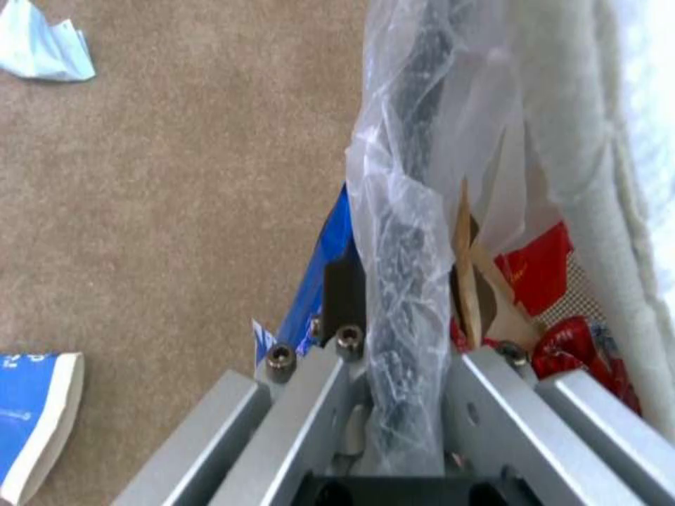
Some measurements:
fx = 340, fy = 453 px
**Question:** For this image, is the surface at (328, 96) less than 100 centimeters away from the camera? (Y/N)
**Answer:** Y

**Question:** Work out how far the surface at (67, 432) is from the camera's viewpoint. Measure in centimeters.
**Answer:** approximately 37.2 centimeters

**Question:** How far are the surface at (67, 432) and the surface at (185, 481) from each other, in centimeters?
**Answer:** approximately 42.4 centimeters

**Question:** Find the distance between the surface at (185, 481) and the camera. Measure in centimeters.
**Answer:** approximately 6.3 centimeters

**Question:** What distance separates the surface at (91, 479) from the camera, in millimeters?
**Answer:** approximately 376 millimeters

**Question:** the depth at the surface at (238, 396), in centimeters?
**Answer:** approximately 8.0 centimeters

